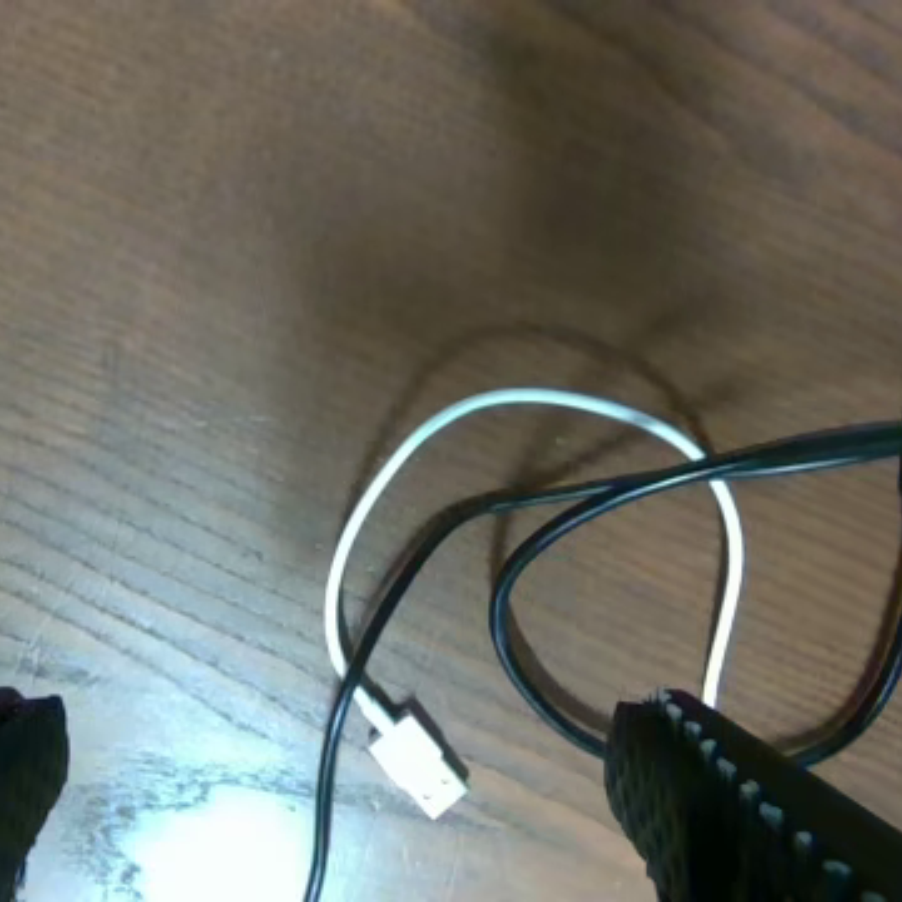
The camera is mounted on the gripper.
Tell me whether the small plug at pixel 404,750 is left or right of the end effector. Answer in a sentence.
Relative to my fingers, the small plug at pixel 404,750 is on my right.
Homework: given the wrist camera view, must the robot's hand move up or down to point directly at the small plug at pixel 404,750? Answer in a sentence.
Aiming the end effector at the small plug at pixel 404,750 requires, in the camera image, a move down.
How far away does the small plug at pixel 404,750 sit from the point where this was shot in meters? Answer in a sentence.
From where the picture was taken, the small plug at pixel 404,750 is about 0.205m away.
